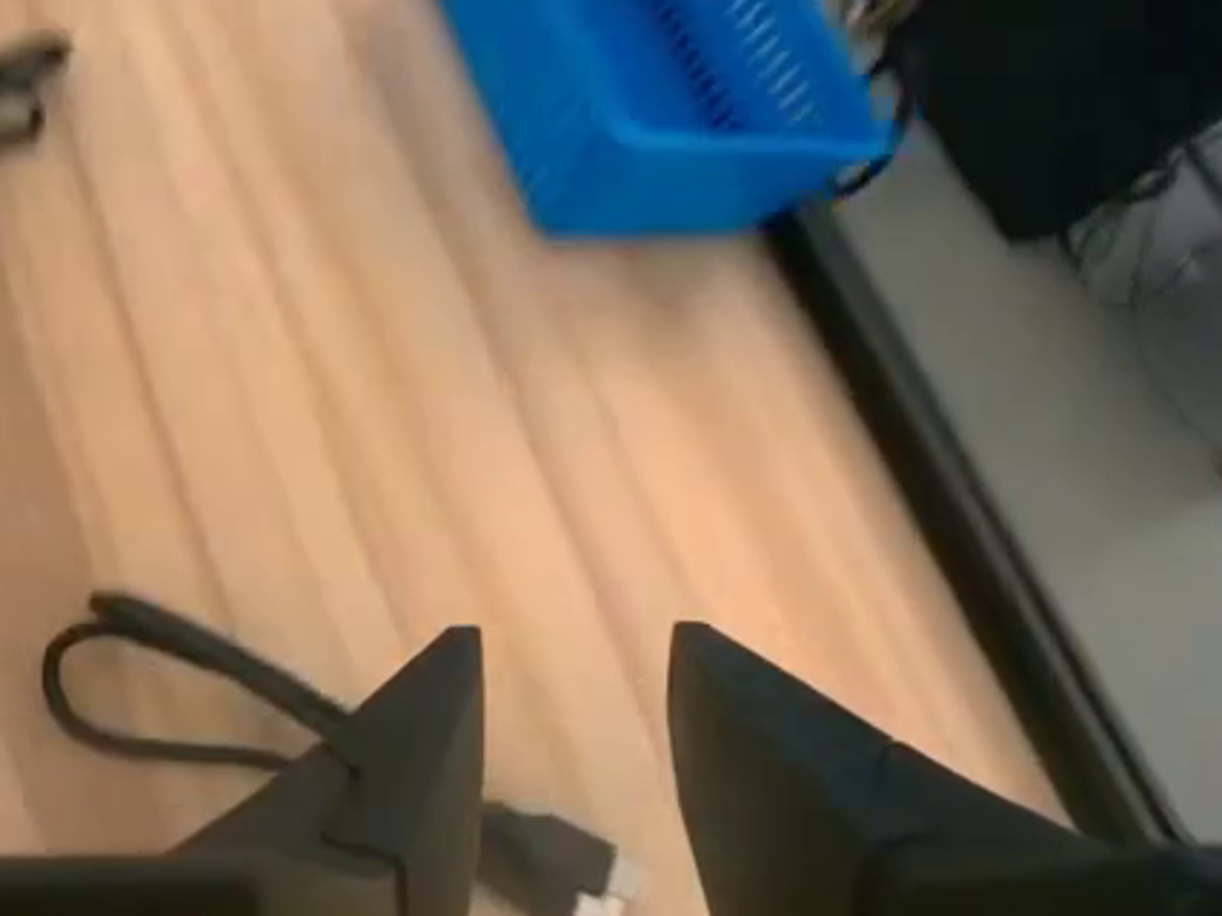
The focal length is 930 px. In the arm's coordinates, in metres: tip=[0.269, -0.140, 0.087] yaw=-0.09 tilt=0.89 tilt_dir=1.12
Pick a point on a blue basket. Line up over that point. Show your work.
Blue basket: pixel (671, 93)
Where the gripper would land: (340, 791)
Offset right in the picture ≈ 0.102 m
Offset up in the picture ≈ 0.254 m
Picture right, in the arm's axes = (cos(yaw), sin(yaw)) = (cos(-0.09), sin(-0.09)) = (0.996, -0.090)
Picture up, in the arm's axes = (-sin(yaw), cos(yaw)) = (0.090, 0.996)
Move = offset right × picture right + offset up × picture up = 0.102 × (0.996, -0.090) + 0.254 × (0.090, 0.996) = (0.124, 0.244) m
New position = tip + move = (0.269, -0.140) + (0.124, 0.244) = (0.393, 0.104) m
Distance to move = √(0.124² + 0.244²) = 0.274 m
Lined up before the move (within 0.02 m)? 0.274 ≥ 0.02, so no
